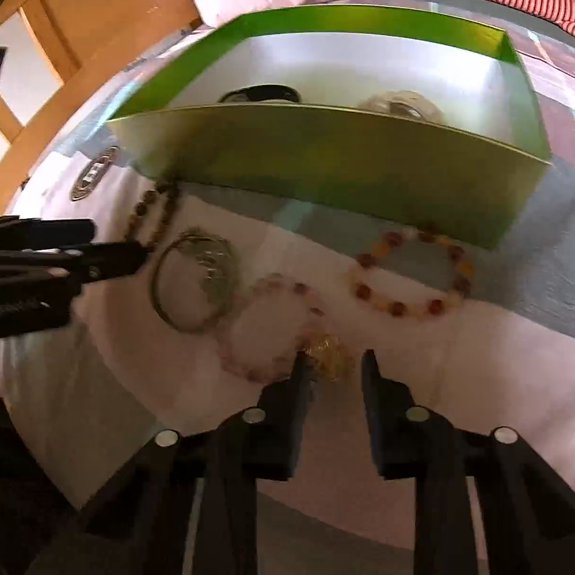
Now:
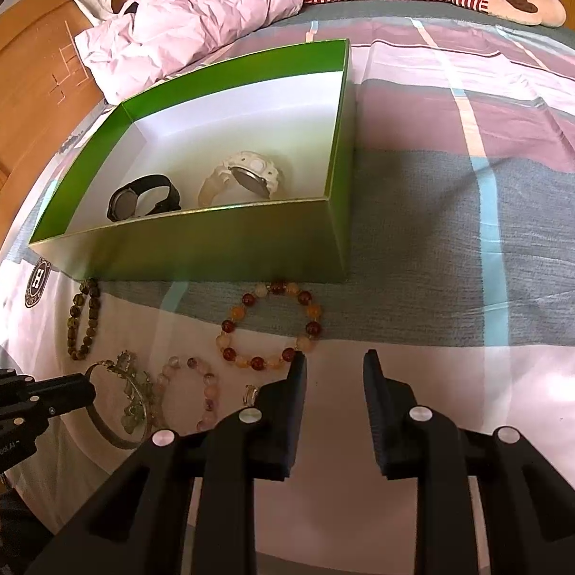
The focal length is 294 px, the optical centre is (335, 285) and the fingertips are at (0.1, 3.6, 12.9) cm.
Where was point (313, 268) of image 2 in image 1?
[465, 226]
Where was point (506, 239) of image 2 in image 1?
out of view
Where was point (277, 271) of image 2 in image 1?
[426, 219]
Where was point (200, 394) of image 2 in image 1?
[295, 327]
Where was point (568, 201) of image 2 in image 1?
out of view
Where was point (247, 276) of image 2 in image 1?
[392, 215]
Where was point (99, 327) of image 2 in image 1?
[171, 232]
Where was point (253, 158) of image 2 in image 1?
[423, 100]
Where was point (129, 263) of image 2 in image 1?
[233, 167]
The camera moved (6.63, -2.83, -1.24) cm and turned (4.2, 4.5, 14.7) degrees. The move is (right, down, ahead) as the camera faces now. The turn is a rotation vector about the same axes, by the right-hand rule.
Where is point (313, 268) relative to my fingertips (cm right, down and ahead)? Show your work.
In image 1: (465, 226)
Lens distortion: too large to triangulate
Depth: about 15.8 cm
Right of the camera = (x - centre x) * depth / focal length = (313 - 335) * 15.8 / 294 = -1.2 cm
Down from the camera = (y - centre y) * depth / focal length = (268 - 285) * 15.8 / 294 = -0.9 cm
From the fingertips = (right, down, depth) - fingertips = (-1.2, -0.9, 15.8) - (0.1, 3.6, 12.9) = (-1.3, -4.5, 2.9) cm
Would the fingertips close on that exact spot? no
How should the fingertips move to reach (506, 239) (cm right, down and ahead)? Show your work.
In image 1: out of view, so can't triangulate
Depth: about 16.9 cm
Right of the camera: about 11.3 cm
Down from the camera: about -3.1 cm
From the fingertips = (right, down, depth) - fingertips = (11.3, -3.1, 16.9) - (0.1, 3.6, 12.9) = (11.2, -6.7, 4.0) cm
Would the fingertips close on that exact spot? no
